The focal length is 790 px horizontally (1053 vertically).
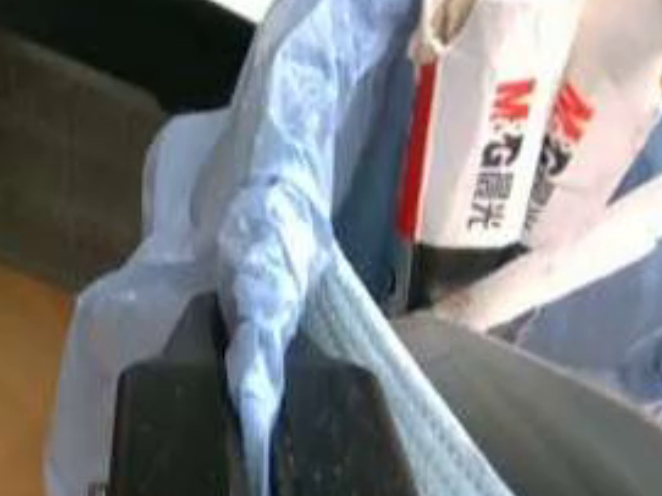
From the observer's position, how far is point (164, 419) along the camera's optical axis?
10.2 cm

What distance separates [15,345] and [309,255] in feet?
3.481

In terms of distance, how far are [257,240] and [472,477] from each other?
0.135ft

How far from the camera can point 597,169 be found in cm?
16.7

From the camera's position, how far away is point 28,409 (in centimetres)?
104.3

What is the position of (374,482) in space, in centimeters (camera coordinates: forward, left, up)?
(10.1, -0.5, -2.2)

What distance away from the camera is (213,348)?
0.116 metres

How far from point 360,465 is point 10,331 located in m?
1.093

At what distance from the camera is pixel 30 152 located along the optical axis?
1130 mm

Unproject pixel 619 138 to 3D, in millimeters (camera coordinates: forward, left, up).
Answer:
(164, -52, 15)

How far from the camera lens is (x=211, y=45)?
10.87 inches

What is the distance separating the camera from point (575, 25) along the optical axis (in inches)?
5.97

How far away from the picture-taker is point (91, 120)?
4.126ft

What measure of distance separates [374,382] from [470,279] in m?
0.065

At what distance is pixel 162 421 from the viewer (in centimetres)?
10.2

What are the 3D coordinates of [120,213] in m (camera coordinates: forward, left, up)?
(1.194, 0.324, 0.041)

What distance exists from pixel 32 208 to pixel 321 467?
108.1 cm
